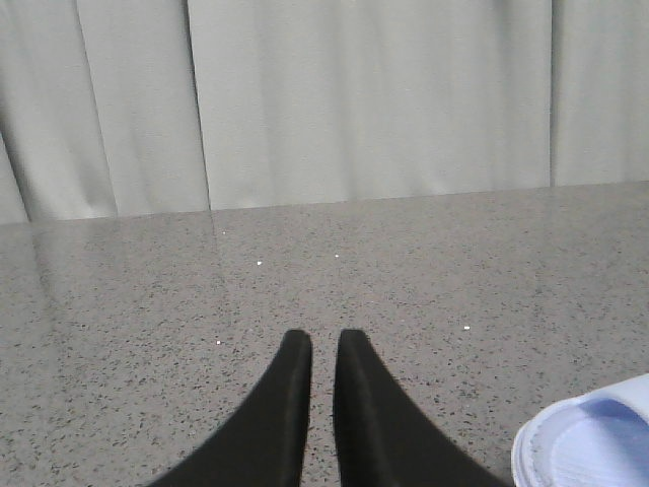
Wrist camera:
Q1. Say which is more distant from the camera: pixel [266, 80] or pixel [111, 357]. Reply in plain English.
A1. Ranking pixel [266, 80] and pixel [111, 357] by depth, the farther comes out as pixel [266, 80].

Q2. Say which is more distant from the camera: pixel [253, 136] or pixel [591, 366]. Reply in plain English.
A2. Ranking pixel [253, 136] and pixel [591, 366] by depth, the farther comes out as pixel [253, 136].

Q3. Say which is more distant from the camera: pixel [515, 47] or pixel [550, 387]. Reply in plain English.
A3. Ranking pixel [515, 47] and pixel [550, 387] by depth, the farther comes out as pixel [515, 47].

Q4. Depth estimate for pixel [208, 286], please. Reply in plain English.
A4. The photo places pixel [208, 286] at a depth of 416 millimetres.

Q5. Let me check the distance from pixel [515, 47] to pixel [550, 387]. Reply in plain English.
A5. The distance of pixel [515, 47] from pixel [550, 387] is about 447 millimetres.

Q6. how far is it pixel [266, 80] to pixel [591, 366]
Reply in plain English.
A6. The straight-line distance between pixel [266, 80] and pixel [591, 366] is 444 millimetres.

